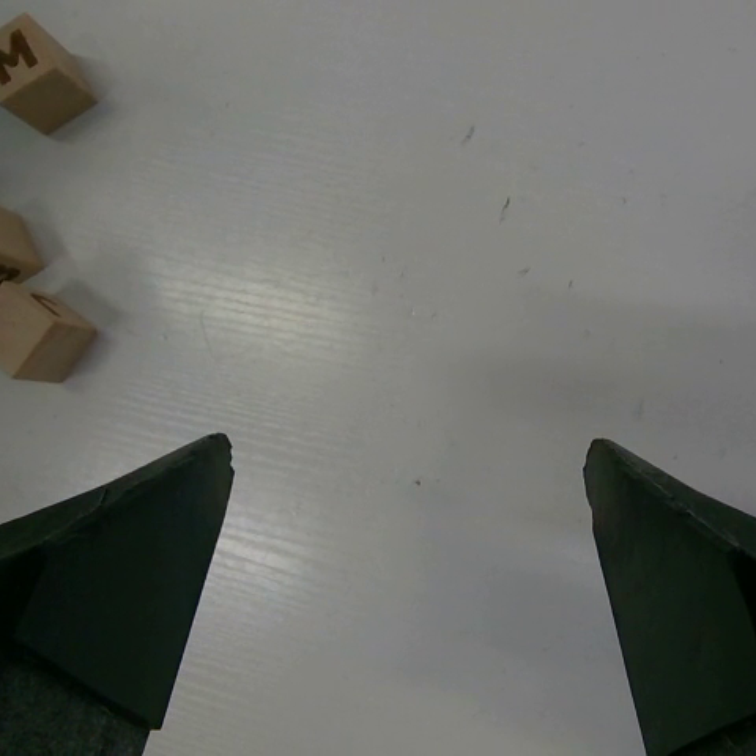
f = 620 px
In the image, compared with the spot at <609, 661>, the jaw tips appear higher.
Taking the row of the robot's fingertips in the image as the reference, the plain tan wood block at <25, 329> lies above it.
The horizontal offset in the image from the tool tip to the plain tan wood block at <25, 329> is 15.7 cm left.
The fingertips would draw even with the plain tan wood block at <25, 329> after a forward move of 8.9 cm.
